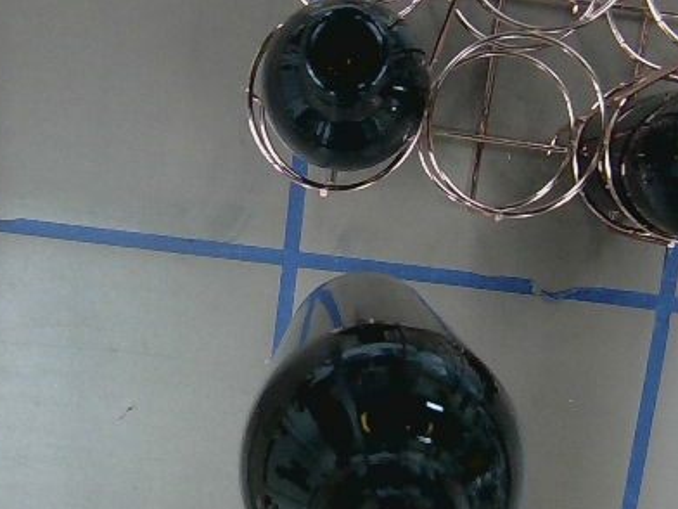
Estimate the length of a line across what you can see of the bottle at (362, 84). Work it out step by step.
Real size ≈ 6.9 cm
Endpoints: (263, 84), (428, 84)
Apparent size = 428 - 263 = 165 px
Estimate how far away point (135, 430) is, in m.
0.52
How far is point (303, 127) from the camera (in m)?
0.33
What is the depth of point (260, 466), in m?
0.18
